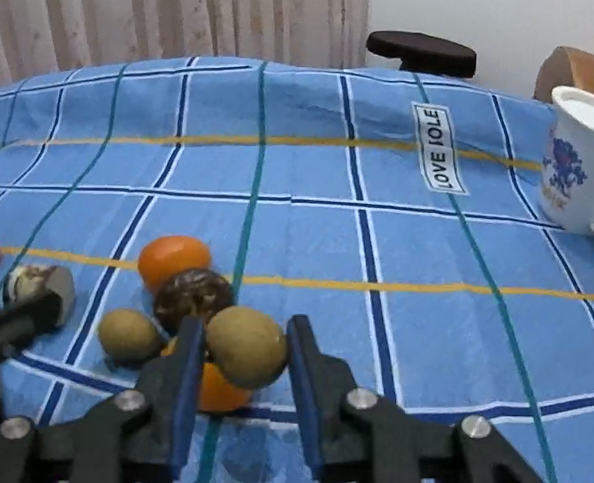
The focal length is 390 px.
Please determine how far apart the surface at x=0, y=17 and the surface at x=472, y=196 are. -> 1.174 meters
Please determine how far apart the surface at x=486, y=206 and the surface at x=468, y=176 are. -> 0.043 meters
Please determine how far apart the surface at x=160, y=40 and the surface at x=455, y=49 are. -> 1.510 meters
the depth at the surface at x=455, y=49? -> 1.757 meters
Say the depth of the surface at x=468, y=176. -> 0.313 meters
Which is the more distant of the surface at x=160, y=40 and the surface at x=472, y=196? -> the surface at x=160, y=40
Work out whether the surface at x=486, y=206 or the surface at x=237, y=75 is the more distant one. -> the surface at x=237, y=75
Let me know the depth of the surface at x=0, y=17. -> 0.677 meters
